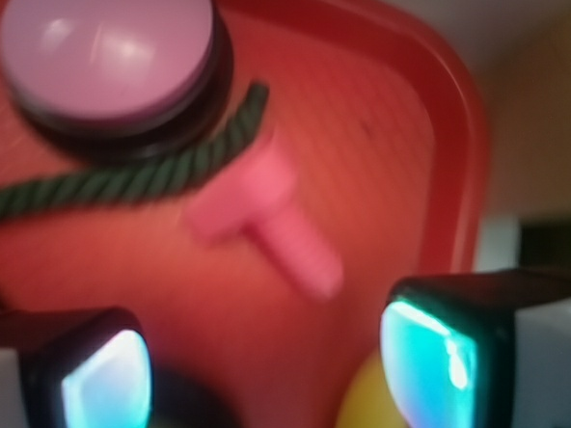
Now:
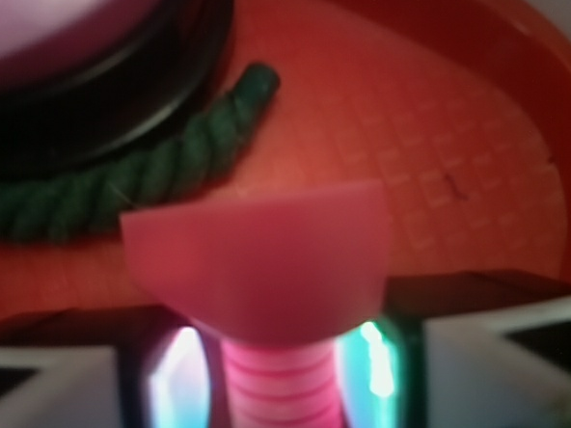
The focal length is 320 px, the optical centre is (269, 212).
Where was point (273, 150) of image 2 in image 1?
[265, 122]
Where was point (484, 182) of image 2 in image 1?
[383, 125]
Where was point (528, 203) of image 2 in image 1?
[410, 134]
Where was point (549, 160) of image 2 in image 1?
[422, 108]
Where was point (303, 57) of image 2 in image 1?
[272, 64]
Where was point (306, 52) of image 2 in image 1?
[273, 61]
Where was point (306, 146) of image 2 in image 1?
[282, 117]
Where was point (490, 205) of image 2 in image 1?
[387, 138]
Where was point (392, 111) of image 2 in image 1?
[327, 90]
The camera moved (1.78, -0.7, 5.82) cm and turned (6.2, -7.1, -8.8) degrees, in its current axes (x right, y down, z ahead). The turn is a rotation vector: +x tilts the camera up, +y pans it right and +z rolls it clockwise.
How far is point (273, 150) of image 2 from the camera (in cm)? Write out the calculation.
In image 1: (265, 122)
Lens distortion: small
Corrected for the turn = (265, 122) rotated by (-6.2, 7.1, 8.8) degrees = (315, 161)
Shift in x = 315 − 273 = 42 px
Pixels from centre = 315 − 269 = 46 px
Depth = (focal length × move right − pixels from centre × move ahead) / shift = (320 × 1.78 − 46 × 5.82) / 42 = (569.6 − 267.72) / 42 = 301.88 / 42 = 7.2 cm
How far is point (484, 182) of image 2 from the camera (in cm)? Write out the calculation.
In image 1: (383, 125)
Lens distortion: too large to triangulate
Estimated depth ≈ 7.8 cm
